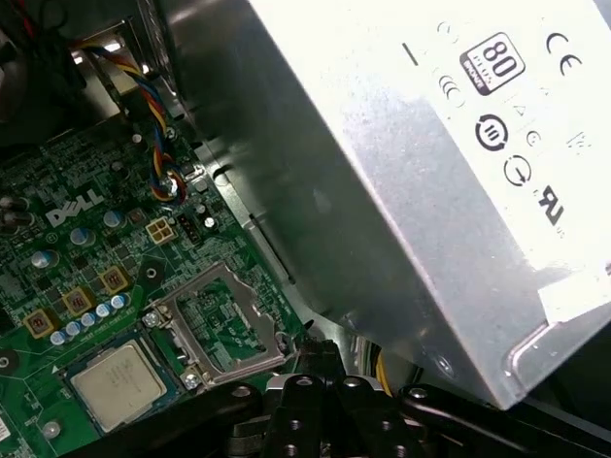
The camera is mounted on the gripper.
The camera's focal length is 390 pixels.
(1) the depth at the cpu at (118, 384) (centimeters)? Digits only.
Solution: 17.5
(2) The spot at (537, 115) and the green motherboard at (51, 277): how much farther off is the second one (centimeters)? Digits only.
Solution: 10.8
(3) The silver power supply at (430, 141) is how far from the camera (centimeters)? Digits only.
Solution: 6.6
